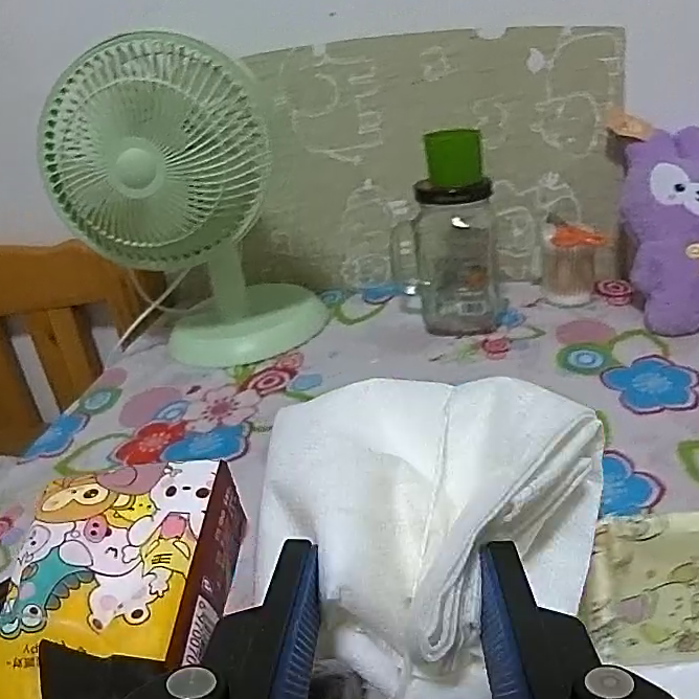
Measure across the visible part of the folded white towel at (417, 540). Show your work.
True span ~ 6.9 cm
Edge pixels: (257, 522), (589, 561)
Apparent span = sqrt((589 - 257)**2 + (561 - 522)**2) = 334 px
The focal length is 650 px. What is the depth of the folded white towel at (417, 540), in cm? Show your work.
Distance from the camera = focal length * true span / apparent span = 650 * 6.9 / 334 = 13.4 cm
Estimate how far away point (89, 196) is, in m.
0.484
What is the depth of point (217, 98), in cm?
45.0
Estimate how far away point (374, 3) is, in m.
0.575
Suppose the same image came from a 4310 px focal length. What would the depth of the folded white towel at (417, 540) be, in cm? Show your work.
Distance from the camera = focal length * true span / apparent span = 4310 * 6.9 / 334 = 89.0 cm
